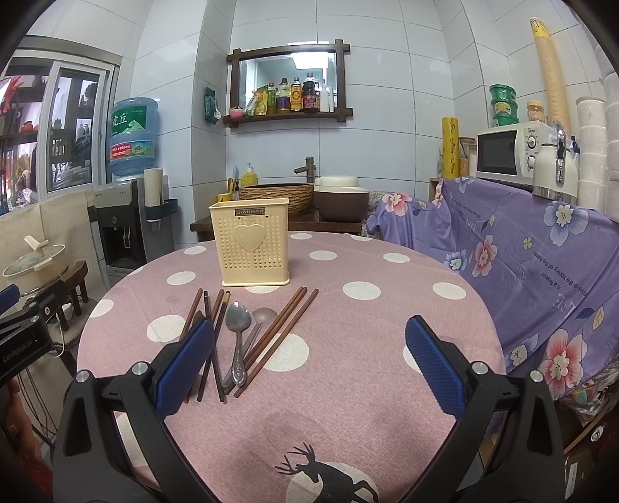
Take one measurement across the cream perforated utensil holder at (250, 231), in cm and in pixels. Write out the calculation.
Physical size ≈ 13.3 cm
Edge pixels: (216, 244), (287, 241)
Size in the image = sqrt((287 - 216)^2 + (244 - 241)^2) = 71 px
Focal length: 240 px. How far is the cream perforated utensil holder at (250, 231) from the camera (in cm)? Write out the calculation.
Distance = focal length * physical size / size in the image = 240 * 13.3 / 71 = 45.0 cm
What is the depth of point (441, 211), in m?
0.975
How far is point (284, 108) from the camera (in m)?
1.175
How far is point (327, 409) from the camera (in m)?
0.191
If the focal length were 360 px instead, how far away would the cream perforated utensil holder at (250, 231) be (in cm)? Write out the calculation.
Distance = focal length * physical size / size in the image = 360 * 13.3 / 71 = 67.4 cm
